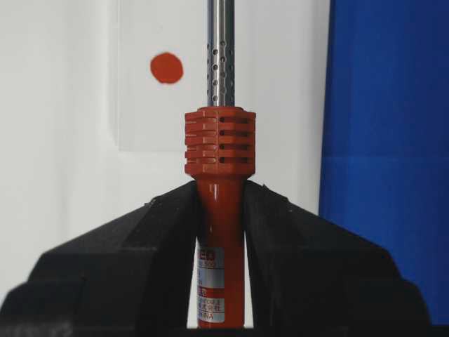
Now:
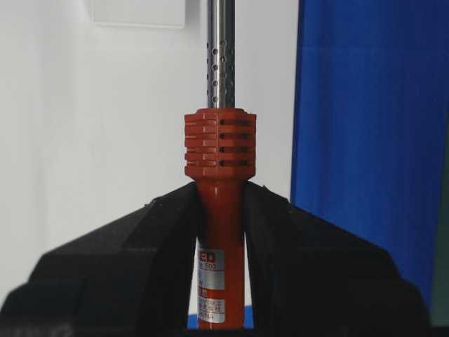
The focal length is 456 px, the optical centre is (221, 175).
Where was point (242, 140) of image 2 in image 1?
moved
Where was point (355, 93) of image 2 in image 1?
[381, 204]
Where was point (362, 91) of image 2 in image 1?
[389, 202]
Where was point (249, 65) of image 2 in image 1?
[274, 182]
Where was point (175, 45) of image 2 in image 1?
hidden
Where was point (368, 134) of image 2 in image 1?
[395, 245]
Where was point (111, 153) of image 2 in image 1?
hidden
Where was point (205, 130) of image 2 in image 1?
moved
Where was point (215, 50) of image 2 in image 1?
moved
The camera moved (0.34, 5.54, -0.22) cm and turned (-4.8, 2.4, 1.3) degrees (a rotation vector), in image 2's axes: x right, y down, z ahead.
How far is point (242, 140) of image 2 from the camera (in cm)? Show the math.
Same point in image 1: it moved, so can't triangulate
Depth by eye ≈ 14.9 cm
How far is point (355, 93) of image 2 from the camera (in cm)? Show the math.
Same point in image 1: (381, 204)
Lens distortion: small
Without the rotation = (381, 204) rotated by (4.8, -2.4, -1.3) degrees = (360, 162)
Shift in y = 162 - 93 = 69 px
Pixels from centre = 162 - 175 = -13 px
Depth = (focal length · move down - pixels from centre · move ahead) / shift = (456 · 5.54 - (-13) · (-0.22)) / 69 = (2526.24 - 2.86) / 69 = 2523.38 / 69 = 36.6 cm
